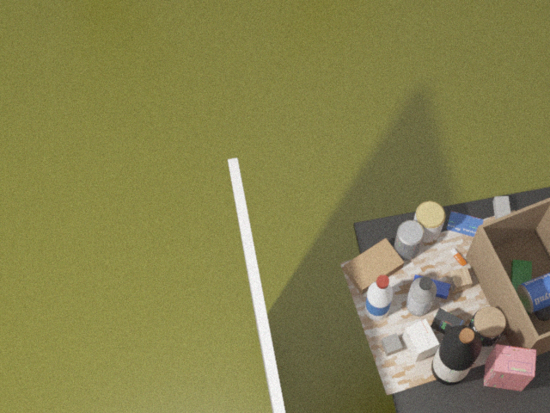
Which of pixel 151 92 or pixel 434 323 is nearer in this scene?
pixel 434 323

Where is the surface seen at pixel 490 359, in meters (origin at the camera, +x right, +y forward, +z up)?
(0.514, 2.451, -0.365)

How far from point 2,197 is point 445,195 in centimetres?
158.9

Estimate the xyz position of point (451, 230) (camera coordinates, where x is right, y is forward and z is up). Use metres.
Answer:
(0.458, 2.661, -0.061)

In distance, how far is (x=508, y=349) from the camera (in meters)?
2.376

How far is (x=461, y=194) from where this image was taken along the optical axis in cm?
364.3

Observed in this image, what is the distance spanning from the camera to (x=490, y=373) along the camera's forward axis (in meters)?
2.420

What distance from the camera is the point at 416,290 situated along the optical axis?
2.455m

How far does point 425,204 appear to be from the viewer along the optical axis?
257.3 cm

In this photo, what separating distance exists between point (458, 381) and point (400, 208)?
1.220m

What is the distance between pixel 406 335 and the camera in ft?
8.159

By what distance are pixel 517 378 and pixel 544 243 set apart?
1.301ft

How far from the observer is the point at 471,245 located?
2.546 meters

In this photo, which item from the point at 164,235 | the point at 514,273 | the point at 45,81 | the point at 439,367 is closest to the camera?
the point at 439,367

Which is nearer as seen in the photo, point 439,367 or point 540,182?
point 439,367

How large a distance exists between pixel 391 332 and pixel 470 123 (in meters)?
1.400

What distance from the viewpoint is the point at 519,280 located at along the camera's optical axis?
2577mm
